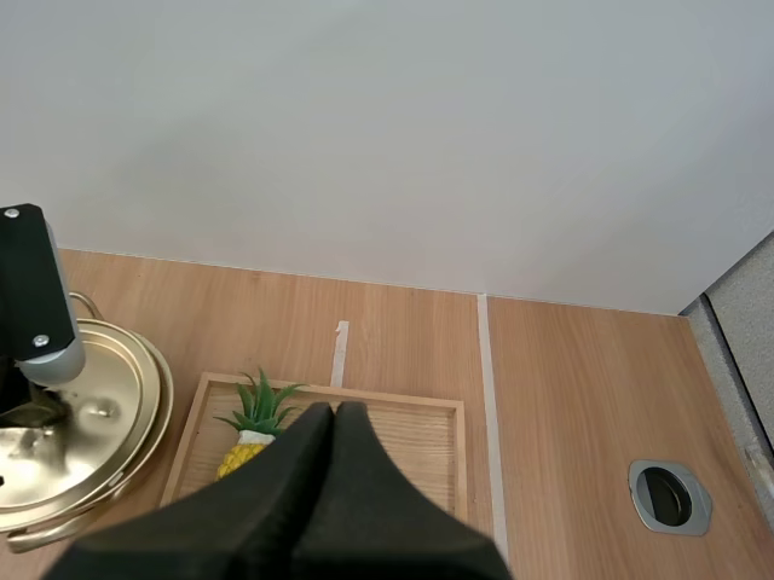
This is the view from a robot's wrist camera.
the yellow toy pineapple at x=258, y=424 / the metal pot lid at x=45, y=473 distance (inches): 6.1
